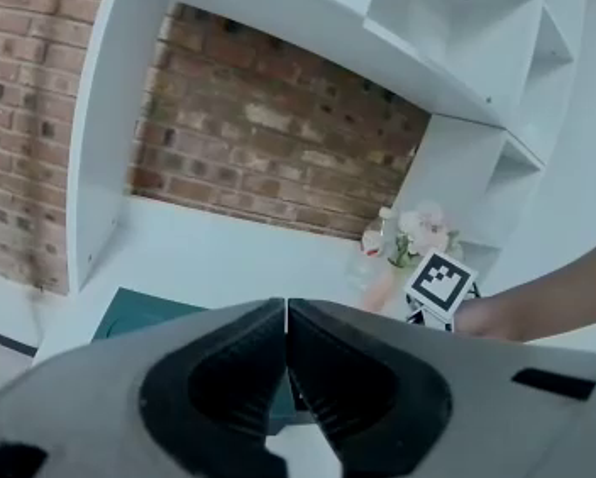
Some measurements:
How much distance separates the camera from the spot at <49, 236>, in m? It's roughly 0.558 m from the lens.
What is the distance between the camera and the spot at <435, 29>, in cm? Looks like 47.3 cm.
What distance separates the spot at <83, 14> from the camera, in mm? 306 mm or so.
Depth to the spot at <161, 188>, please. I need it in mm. Somewhere near 587 mm.
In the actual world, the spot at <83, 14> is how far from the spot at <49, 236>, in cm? roughly 59.6 cm
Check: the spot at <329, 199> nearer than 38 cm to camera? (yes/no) No.
